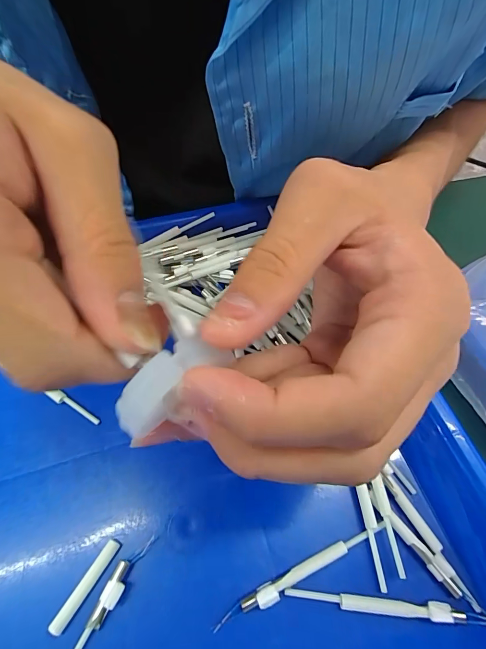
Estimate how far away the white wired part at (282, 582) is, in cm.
14.2
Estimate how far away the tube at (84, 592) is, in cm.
13.9
